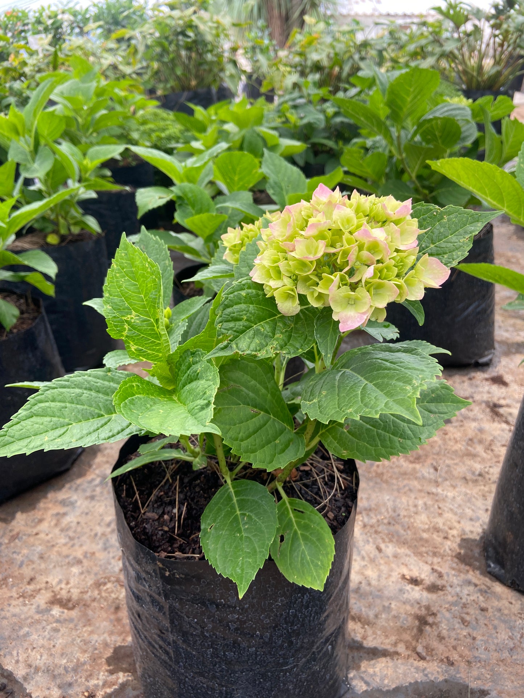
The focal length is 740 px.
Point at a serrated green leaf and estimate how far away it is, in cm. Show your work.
Location: (394, 428)
Edges: (330, 451), (466, 400)
Size in pixels = sqrt((466 - 330)^2 + (451 - 400)^2) = 145 px
True size: about 10.0 cm
Distance = focal length * true size / size in pixels = 740 * 10.0 / 145 = 51.0 cm
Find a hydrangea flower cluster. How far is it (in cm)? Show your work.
Location: (342, 255)
Edges: (228, 249), (448, 270)
Size in pixels = sqrt((448 - 228)^2 + (270 - 249)^2) = 221 px
True size: about 13.6 cm
Distance = focal length * true size / size in pixels = 740 * 13.6 / 221 = 45.5 cm
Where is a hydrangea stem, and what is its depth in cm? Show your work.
Location: (221, 458)
Edges: (215, 434), (228, 481)
Size in pixels = sqrt((228 - 215)^2 + (481 - 434)^2) = 49 px
True size: about 3.7 cm
Distance = focal length * true size / size in pixels = 740 * 3.7 / 49 = 55.9 cm
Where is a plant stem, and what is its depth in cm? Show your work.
Location: (297, 460)
Edges: (272, 491), (316, 419)
Size in pixels = sqrt((316 - 272)^2 + (491 - 419)^2) = 84 px
True size: about 6.5 cm
Distance = focal length * true size / size in pixels = 740 * 6.5 / 84 = 57.3 cm
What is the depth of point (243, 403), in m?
0.507
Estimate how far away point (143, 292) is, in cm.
47.8
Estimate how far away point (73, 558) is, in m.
0.810
